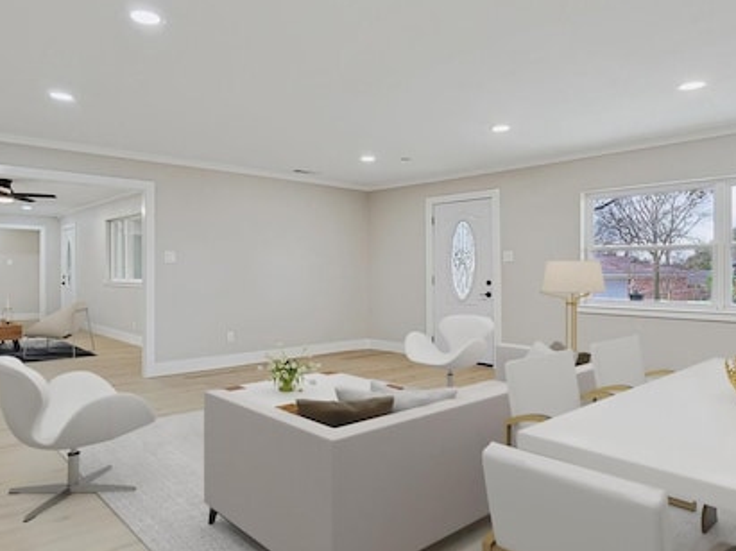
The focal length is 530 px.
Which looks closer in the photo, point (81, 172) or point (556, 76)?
point (556, 76)

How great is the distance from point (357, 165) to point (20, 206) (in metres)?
6.90

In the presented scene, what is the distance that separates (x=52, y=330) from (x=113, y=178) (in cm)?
259

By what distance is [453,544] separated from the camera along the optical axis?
2376 millimetres

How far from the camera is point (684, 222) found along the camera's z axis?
5.23 metres

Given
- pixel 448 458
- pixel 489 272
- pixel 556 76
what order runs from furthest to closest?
pixel 489 272, pixel 556 76, pixel 448 458

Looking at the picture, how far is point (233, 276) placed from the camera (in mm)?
6437

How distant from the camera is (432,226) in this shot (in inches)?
282

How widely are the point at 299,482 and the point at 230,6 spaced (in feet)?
6.96

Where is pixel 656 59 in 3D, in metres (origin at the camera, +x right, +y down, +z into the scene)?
(1.68, -1.26, 3.19)

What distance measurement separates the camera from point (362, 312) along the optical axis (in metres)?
7.95

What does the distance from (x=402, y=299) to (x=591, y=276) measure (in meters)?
3.88

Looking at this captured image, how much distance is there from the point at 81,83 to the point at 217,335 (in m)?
3.48

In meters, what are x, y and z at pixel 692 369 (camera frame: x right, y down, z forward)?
(1.54, 0.45, 2.62)

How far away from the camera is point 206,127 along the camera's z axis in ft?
15.1

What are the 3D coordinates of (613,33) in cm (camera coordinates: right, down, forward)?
(127, -127, 283)

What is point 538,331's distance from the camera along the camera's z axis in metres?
6.07

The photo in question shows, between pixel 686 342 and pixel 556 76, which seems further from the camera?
pixel 686 342

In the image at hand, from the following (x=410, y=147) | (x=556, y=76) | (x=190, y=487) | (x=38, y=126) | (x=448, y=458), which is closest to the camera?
(x=448, y=458)

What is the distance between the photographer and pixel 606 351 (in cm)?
301

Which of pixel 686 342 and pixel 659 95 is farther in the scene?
pixel 686 342

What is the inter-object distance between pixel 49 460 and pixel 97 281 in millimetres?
6627

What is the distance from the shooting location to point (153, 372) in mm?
5663
